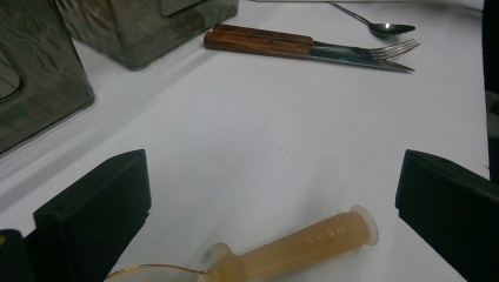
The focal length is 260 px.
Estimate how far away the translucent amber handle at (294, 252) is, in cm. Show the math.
Real size ≈ 1.5 cm
Edges: (289, 235), (298, 267)
Size in pixels = √((298 - 289)² + (267 - 235)²) = 33 px
Distance from the camera = focal length · real size / size in pixels = 260 · 1.5 / 33 = 11.8 cm
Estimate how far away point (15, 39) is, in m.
0.123
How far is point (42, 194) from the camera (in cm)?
13.5
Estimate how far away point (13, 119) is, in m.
0.140
